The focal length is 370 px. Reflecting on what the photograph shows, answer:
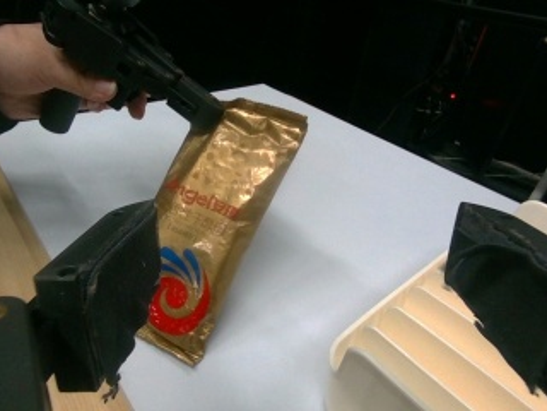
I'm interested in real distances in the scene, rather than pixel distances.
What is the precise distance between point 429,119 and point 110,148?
1765mm

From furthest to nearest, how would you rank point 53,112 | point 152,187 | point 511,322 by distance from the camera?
point 152,187
point 53,112
point 511,322

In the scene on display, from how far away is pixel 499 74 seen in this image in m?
1.840

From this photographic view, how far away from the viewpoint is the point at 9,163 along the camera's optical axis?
434 millimetres

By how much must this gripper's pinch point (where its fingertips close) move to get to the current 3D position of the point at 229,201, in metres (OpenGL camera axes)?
(-0.038, 0.009, -0.151)

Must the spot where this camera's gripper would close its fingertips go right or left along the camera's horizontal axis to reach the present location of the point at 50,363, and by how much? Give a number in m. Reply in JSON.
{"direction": "left", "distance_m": 0.046}

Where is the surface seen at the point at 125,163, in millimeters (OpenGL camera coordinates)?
(-186, 52, -461)

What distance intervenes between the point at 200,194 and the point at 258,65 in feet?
4.232

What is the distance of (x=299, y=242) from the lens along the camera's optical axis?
375mm

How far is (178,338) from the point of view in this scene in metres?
0.256

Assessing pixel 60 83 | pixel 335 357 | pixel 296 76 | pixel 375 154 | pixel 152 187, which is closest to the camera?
pixel 335 357

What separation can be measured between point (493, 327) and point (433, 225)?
0.367m

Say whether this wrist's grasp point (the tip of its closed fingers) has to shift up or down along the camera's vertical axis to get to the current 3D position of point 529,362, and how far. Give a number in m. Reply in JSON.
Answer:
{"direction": "down", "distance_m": 0.024}

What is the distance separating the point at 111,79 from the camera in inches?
10.16

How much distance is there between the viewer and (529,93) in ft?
5.694

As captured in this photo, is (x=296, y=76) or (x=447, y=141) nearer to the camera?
(x=296, y=76)

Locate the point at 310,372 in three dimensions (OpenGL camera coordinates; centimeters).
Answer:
(2.6, -11.7, -26.0)

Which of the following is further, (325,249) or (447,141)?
(447,141)

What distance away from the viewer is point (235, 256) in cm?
26.4

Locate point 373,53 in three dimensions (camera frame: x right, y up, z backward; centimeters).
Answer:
(40.1, 60.8, -149.6)

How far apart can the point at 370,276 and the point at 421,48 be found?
140.3 cm

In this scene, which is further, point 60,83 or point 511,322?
point 60,83

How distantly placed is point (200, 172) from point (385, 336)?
16.5cm

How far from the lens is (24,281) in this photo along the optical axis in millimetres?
315

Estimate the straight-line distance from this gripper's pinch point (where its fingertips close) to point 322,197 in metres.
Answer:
0.339

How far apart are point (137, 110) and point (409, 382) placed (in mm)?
273

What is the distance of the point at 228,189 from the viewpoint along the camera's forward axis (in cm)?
26.6
